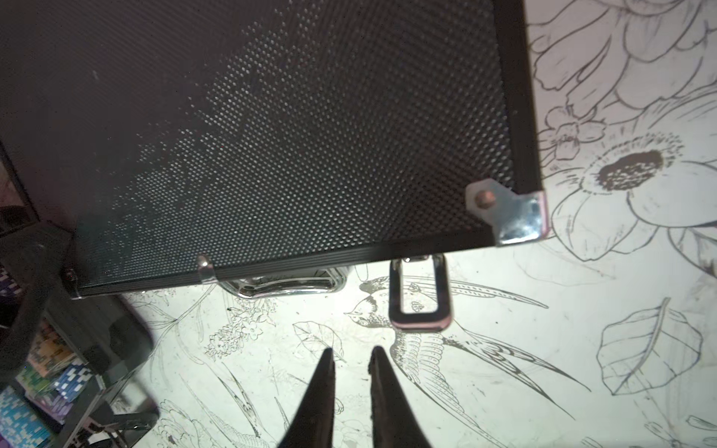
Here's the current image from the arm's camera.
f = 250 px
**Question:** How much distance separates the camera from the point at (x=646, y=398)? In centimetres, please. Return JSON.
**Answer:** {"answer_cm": 13.8}

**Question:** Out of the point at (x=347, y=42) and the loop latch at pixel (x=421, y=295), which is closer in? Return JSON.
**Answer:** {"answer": "point at (x=347, y=42)"}

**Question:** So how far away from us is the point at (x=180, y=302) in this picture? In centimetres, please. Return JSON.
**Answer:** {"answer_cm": 25.0}

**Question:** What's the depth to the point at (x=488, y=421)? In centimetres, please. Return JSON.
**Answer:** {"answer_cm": 17.3}

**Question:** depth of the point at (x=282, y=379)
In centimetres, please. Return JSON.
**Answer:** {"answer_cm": 23.2}

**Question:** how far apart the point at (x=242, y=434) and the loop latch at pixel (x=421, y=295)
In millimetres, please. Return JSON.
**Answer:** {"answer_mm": 265}

